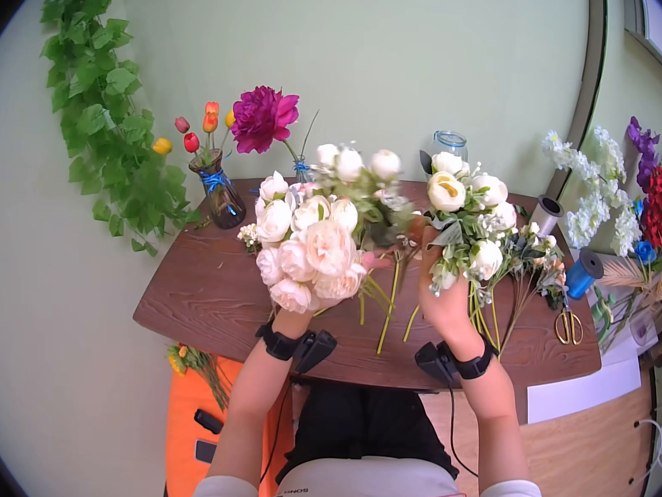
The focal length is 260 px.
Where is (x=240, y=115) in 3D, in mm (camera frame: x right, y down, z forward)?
(-184, -266, 453)

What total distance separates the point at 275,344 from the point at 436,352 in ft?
0.650

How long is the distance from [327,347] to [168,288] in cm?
50.7

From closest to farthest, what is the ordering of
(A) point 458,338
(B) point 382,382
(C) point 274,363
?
(A) point 458,338, (C) point 274,363, (B) point 382,382

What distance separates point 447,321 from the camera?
0.227 m

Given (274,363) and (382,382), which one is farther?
(382,382)

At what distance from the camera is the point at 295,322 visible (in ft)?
0.982

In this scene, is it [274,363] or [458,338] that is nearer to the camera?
[458,338]

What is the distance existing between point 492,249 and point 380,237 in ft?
0.436

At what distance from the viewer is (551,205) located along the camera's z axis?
51.3 cm

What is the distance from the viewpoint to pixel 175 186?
2.454 ft

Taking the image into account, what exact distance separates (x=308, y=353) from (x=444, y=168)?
0.272m

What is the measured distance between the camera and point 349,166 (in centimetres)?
20.5

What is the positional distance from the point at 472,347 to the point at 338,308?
0.296 metres

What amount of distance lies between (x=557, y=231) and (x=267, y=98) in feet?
2.896

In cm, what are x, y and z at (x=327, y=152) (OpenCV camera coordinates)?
(-0.4, -8.8, 23.0)

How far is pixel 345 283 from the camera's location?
0.618 feet

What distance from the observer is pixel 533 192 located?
66.2cm

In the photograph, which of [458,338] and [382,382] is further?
[382,382]

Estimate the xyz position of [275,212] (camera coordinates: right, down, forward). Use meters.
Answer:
(-0.044, -0.028, 0.201)

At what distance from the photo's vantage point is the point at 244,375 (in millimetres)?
301

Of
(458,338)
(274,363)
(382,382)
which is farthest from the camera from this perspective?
(382,382)

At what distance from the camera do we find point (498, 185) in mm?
156
